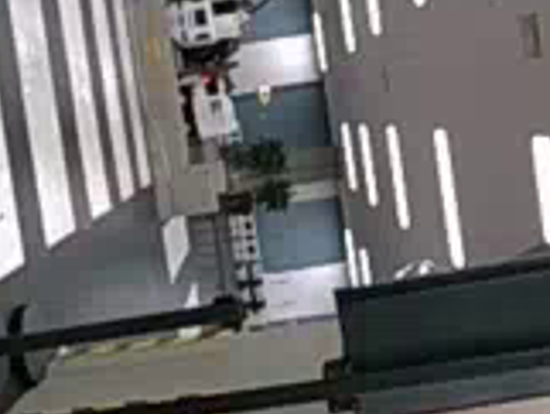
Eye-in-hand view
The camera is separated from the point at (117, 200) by 5.05 metres.
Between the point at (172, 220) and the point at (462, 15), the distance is 3.55 metres.
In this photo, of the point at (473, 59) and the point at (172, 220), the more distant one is the point at (172, 220).
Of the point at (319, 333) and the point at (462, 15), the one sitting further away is the point at (462, 15).
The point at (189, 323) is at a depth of 2.48 metres.
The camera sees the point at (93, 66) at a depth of 4.78 metres.
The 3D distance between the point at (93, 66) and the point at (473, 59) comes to 2.77 metres.
